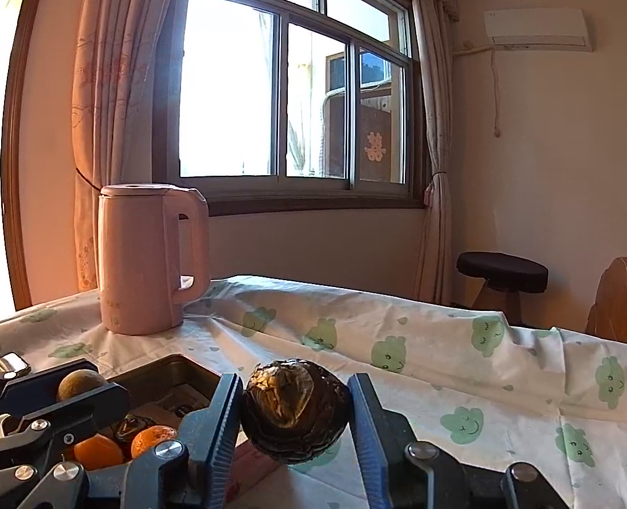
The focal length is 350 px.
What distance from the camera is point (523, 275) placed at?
5.584 ft

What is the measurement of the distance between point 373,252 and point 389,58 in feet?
4.26

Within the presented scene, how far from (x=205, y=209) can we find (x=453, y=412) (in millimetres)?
397

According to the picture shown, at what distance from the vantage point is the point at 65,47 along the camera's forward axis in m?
0.79

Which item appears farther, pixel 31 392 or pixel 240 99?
pixel 240 99

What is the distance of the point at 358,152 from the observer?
6.487 ft

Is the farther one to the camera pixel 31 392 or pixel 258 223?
pixel 258 223

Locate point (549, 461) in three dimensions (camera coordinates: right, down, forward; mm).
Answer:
(215, 174, 217)

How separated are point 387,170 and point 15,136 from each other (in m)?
2.06

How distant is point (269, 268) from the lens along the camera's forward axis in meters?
1.54

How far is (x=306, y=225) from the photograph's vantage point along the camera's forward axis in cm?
165.7

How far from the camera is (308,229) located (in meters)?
1.67

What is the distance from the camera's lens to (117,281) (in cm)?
44.8

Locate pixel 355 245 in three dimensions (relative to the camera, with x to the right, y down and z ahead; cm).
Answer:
(23.0, -5.0, 191.6)

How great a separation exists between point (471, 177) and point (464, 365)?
2.35m

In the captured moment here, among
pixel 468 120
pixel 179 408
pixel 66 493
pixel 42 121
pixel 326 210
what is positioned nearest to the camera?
pixel 66 493

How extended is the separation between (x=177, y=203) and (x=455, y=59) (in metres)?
2.68

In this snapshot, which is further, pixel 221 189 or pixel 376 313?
pixel 221 189

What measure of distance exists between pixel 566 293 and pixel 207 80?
242.0 cm

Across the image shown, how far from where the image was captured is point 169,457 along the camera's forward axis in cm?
6.7

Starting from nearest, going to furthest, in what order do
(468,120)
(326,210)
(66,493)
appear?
(66,493) → (326,210) → (468,120)

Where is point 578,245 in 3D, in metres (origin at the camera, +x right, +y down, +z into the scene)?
(1.744, -0.112, 1.830)

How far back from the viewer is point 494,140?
2193 mm
